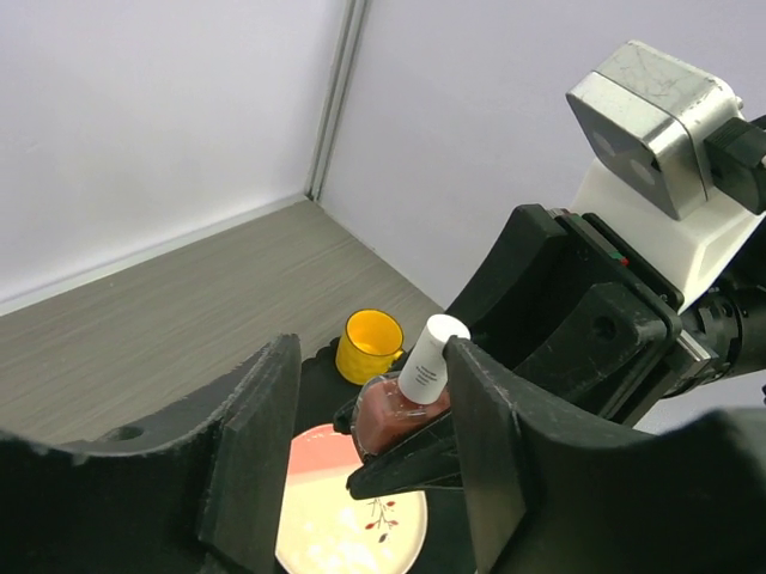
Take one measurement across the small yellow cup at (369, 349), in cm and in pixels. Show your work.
Physical size: about 11.5 cm
Edges: (357, 384), (383, 312)
Apparent size = sqrt((383 - 357)^2 + (384 - 312)^2) = 77 px
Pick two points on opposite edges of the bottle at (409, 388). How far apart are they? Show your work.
Physical size: about 2.2 cm
Edges: (394, 373), (437, 415)
Apparent size = sqrt((437 - 394)^2 + (415 - 373)^2) = 60 px
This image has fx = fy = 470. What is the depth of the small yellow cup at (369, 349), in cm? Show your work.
Depth = focal length * physical size / apparent size = 470 * 11.5 / 77 = 70.2 cm
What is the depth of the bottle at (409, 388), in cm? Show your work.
Depth = focal length * physical size / apparent size = 470 * 2.2 / 60 = 17.2 cm
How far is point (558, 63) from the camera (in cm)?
65.1
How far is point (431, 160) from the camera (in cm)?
84.6
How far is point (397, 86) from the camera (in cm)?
82.9
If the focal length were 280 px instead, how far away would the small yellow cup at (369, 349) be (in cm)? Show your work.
Depth = focal length * physical size / apparent size = 280 * 11.5 / 77 = 41.8 cm
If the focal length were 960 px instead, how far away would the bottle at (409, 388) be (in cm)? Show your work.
Depth = focal length * physical size / apparent size = 960 * 2.2 / 60 = 35.2 cm
